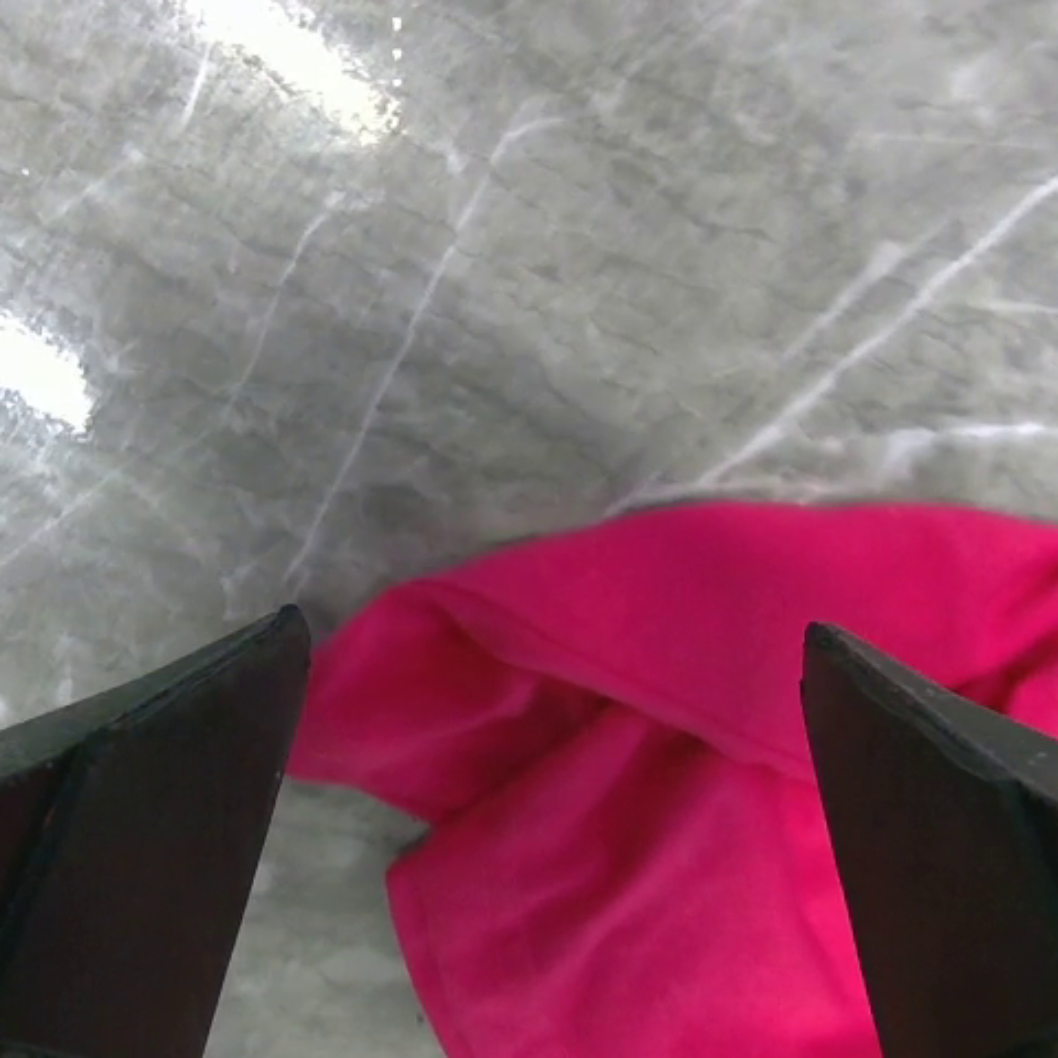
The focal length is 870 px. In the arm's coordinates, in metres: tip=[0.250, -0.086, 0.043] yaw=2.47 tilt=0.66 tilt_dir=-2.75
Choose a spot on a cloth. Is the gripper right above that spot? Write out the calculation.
Cloth: pixel (576, 699)
Spot straight below the gripper: (515, 590)
Offset right in the picture ≈ 0.014 m
Offset up in the picture ≈ -0.029 m
Picture right, in the arm's axes = (cos(yaw), sin(yaw)) = (cos(2.47), sin(2.47)) = (-0.783, 0.622)
Picture up, in the arm's axes = (-sin(yaw), cos(yaw)) = (-0.622, -0.783)
Move = offset right · picture right + offset up · picture up = 0.014 · (-0.783, 0.622) + (-0.029) · (-0.622, -0.783) = (0.007, 0.031) m
Goal = tip + move = (0.250, -0.086) + (0.007, 0.031) = (0.257, -0.055) m
Distance to move = √(0.007² + 0.031²) = 0.032 m
Lined up (within 0.02 m)? 0.032 ≥ 0.02, so no
